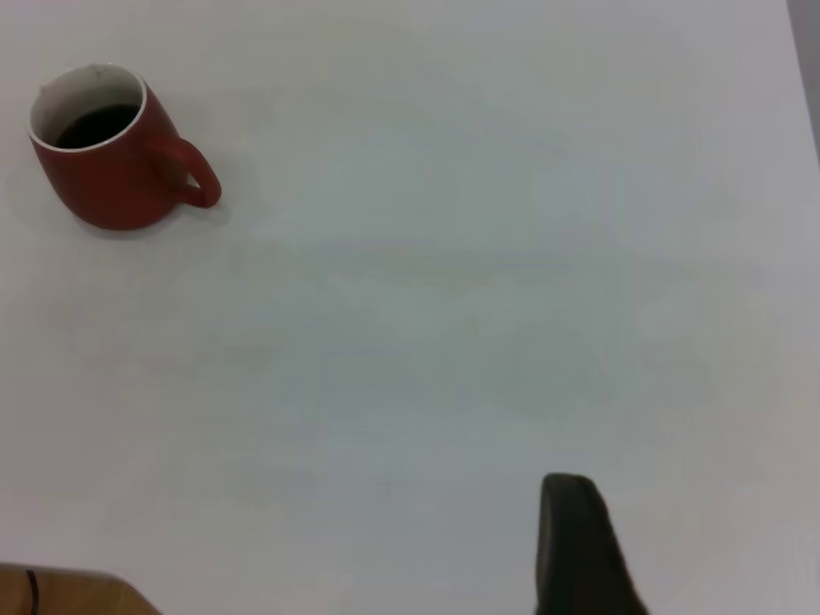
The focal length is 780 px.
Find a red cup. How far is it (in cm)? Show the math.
Pixel: (121, 182)
Endpoints: (60, 199), (167, 115)
Span in the image = √((167 − 60)² + (199 − 115)²) = 136 px
Real span ≈ 9.7 cm
Distance = focal length × real span ÷ span in the image = 780 × 9.7 ÷ 136 = 55.6 cm
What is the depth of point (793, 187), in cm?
58.4
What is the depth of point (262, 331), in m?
0.54
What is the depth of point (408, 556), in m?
0.47
